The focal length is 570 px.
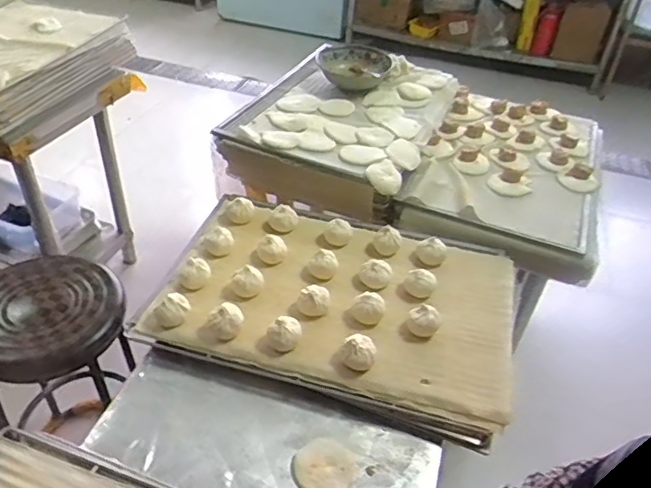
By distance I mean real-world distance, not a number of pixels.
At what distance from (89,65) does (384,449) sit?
54.34 inches

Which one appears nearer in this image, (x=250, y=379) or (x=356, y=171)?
(x=250, y=379)

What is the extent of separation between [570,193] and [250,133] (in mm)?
750

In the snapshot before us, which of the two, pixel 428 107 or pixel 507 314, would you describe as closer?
pixel 507 314

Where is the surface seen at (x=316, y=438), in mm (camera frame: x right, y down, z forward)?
(-13, 289, 839)

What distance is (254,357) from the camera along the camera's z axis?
2.917 ft

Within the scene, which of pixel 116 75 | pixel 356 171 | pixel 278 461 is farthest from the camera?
pixel 116 75

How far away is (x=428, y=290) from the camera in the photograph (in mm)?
1030

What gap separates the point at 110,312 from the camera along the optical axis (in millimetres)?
1167

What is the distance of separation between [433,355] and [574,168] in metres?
0.752

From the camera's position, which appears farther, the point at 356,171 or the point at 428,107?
the point at 428,107

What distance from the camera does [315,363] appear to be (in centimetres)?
88.4

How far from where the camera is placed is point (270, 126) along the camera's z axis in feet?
4.246

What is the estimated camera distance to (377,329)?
95.1 centimetres

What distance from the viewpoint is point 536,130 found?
157.0cm

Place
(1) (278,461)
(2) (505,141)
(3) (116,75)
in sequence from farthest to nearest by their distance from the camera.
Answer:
(3) (116,75) > (2) (505,141) > (1) (278,461)

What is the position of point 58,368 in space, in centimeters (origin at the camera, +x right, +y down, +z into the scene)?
(-52.0, 24.1, 110.1)

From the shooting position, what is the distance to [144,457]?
2.577ft

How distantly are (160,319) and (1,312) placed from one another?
46.1 centimetres

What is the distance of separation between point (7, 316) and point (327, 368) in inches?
27.20

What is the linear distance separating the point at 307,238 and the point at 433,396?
1.465 feet

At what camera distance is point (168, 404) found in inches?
33.53

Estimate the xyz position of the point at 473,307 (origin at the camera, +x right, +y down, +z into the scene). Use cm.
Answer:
(26.7, 11.5, 102.3)
